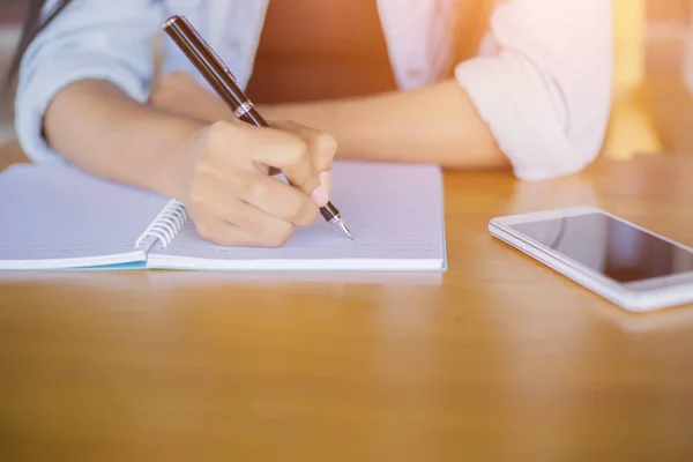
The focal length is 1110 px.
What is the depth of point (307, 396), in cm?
40.7
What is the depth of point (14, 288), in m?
0.497
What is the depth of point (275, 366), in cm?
42.5
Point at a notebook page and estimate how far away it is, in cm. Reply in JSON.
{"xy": [365, 209], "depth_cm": 58.1}
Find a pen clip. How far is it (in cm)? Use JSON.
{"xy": [209, 49], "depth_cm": 54.9}
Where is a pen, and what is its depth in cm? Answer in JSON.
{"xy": [228, 89], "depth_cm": 54.8}
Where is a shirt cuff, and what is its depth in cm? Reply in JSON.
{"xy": [57, 82], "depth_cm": 67.0}
